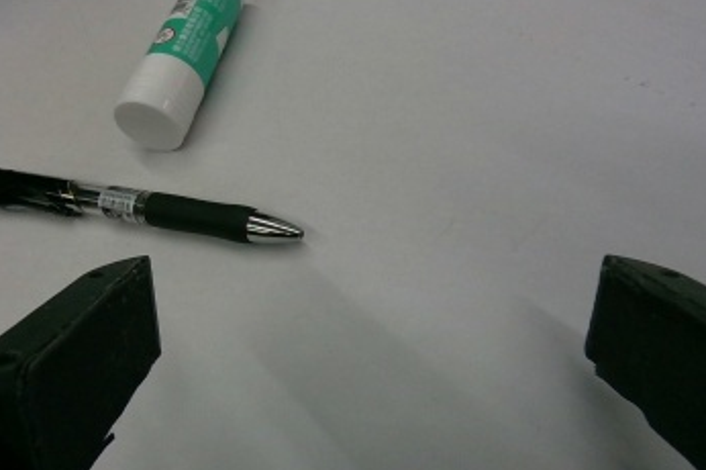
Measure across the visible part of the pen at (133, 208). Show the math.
Physical size ~ 1.1 cm
Endpoints: (131, 222), (136, 190)
Size in the image = sqrt((136 - 131)**2 + (222 - 190)**2) = 32 px
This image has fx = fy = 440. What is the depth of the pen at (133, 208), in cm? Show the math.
Distance = focal length * physical size / size in the image = 440 * 1.1 / 32 = 15.1 cm
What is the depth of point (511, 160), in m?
0.139
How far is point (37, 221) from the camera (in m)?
0.167
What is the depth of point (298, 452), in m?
0.108
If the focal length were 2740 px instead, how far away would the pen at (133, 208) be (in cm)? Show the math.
Distance = focal length * physical size / size in the image = 2740 * 1.1 / 32 = 94.2 cm
